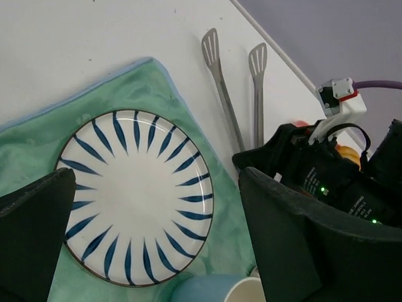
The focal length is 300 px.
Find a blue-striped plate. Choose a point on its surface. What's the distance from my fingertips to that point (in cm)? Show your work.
Where the fingertips would meet: at (156, 174), depth ≈ 14.9 cm
Blue-striped plate: at (135, 194), depth ≈ 34.8 cm
Ahead = object depth - fingertip depth = 34.8 - 14.9 = 19.9 cm
Right of the fingertips ≈ -3.3 cm
Down from the fingertips ≈ 4.5 cm
Distance = √(ahead² + right² + down²) = √(19.9² + (-3.3)² + 4.5²) = 20.7 cm
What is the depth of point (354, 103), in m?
0.320
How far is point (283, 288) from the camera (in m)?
0.099
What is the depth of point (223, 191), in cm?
41.4
